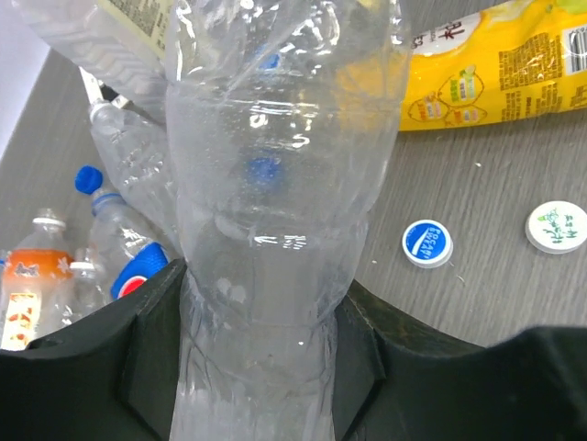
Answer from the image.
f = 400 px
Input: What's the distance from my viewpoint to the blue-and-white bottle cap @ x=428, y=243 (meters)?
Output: It's roughly 0.25 m from the lens.
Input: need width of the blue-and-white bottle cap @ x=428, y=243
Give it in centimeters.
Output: I'd estimate 3 cm.
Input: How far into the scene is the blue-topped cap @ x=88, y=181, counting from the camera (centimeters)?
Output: The camera is 43 cm from the blue-topped cap @ x=88, y=181.
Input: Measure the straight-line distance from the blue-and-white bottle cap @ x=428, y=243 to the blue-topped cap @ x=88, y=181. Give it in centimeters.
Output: They're about 35 cm apart.
